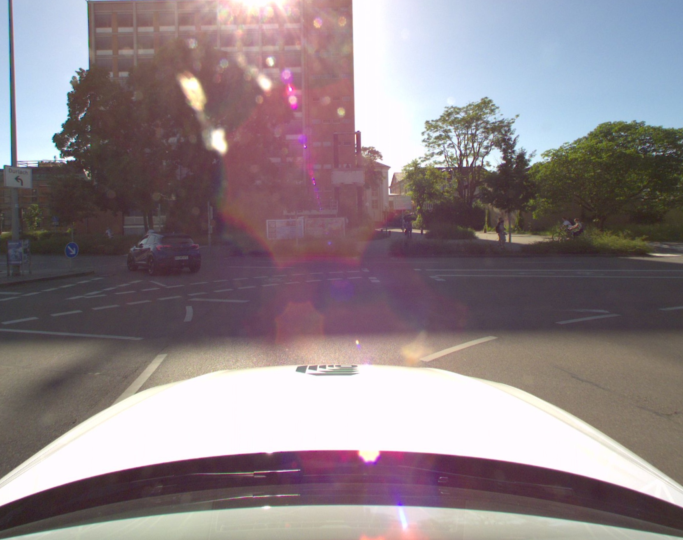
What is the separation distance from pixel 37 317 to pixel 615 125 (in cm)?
3246

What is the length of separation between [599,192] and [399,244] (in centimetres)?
1406

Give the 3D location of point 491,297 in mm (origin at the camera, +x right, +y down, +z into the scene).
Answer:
(3223, 545, 8553)

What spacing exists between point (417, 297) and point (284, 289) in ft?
11.5

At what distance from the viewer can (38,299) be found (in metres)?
9.03

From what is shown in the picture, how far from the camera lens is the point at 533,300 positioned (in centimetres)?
815

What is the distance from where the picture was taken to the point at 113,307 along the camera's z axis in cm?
793

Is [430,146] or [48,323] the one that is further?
[430,146]

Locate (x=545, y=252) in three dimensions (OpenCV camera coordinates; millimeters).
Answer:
(10536, -1008, 20314)

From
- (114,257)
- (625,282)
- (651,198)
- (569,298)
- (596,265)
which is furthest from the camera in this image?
(651,198)

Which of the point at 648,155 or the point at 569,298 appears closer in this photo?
the point at 569,298

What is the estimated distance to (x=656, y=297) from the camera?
27.7 ft

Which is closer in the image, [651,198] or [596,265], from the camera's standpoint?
[596,265]

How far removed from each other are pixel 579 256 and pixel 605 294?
12.2 m

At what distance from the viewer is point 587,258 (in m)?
18.4

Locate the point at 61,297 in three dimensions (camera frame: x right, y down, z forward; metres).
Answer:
(-7.09, 0.68, 9.31)

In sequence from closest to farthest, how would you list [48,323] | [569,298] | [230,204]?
1. [48,323]
2. [569,298]
3. [230,204]

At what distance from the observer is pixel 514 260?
58.7 feet

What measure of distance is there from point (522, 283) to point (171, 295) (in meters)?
9.19

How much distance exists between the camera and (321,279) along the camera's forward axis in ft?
39.0

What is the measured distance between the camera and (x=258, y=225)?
39.7 metres

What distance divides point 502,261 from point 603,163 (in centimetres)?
1231

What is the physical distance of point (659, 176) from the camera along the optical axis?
22034mm
